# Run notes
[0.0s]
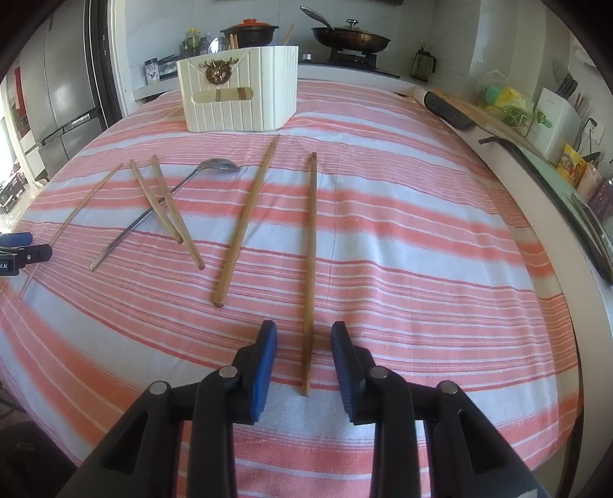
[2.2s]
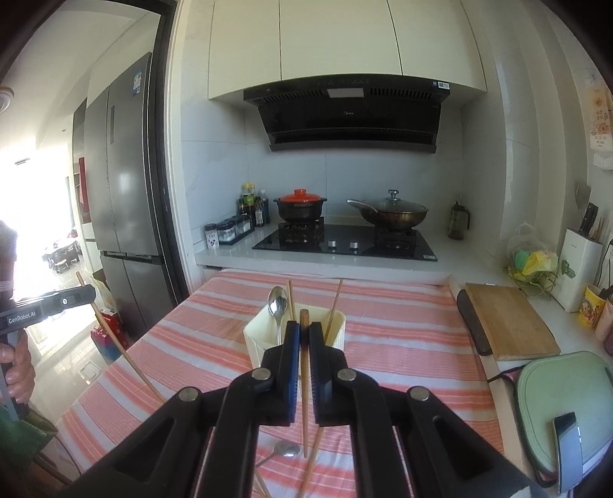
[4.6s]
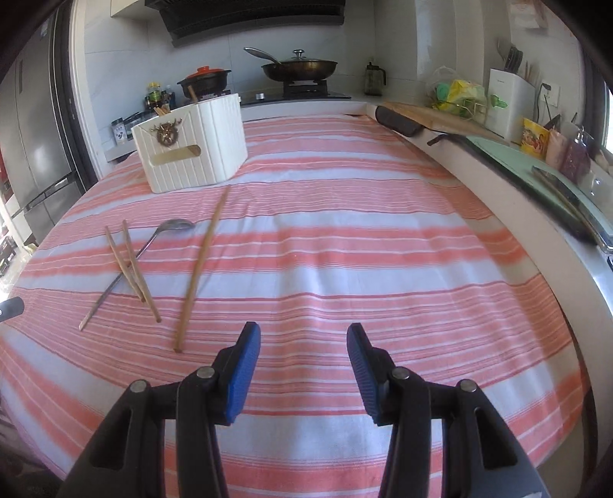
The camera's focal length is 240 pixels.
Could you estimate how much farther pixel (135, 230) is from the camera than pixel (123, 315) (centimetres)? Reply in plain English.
Along the optical axis, pixel (135, 230) is offset behind pixel (123, 315) by 9.1 cm.
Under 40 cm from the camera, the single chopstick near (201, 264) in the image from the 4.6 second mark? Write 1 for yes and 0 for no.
1
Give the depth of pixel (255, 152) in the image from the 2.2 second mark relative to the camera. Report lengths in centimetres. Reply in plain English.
Pixel (255, 152) in the image from the 2.2 second mark is at a depth of 129.4 cm.
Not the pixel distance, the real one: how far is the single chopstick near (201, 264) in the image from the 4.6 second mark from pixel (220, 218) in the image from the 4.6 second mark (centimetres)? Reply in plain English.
The straight-line distance between the single chopstick near (201, 264) in the image from the 4.6 second mark and pixel (220, 218) in the image from the 4.6 second mark is 7.5 cm.
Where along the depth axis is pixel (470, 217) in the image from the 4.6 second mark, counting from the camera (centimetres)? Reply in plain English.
The z-distance from the camera to pixel (470, 217) in the image from the 4.6 second mark is 22.7 cm.
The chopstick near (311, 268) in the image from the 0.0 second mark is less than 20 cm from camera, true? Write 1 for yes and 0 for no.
1
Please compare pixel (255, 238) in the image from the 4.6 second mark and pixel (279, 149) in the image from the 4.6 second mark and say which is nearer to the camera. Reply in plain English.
Of pixel (255, 238) in the image from the 4.6 second mark and pixel (279, 149) in the image from the 4.6 second mark, the one in front from the camera's view is pixel (255, 238) in the image from the 4.6 second mark.
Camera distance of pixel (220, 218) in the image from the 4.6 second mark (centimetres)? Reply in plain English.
Looking through the camera, pixel (220, 218) in the image from the 4.6 second mark is about 25.0 cm away.
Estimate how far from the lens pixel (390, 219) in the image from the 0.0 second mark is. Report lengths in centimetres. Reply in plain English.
The distance between the lens and pixel (390, 219) in the image from the 0.0 second mark is 18.5 cm.
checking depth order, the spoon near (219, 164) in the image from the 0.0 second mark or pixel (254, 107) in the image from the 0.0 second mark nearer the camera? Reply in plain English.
Of the spoon near (219, 164) in the image from the 0.0 second mark and pixel (254, 107) in the image from the 0.0 second mark, the one in front from the camera's view is the spoon near (219, 164) in the image from the 0.0 second mark.
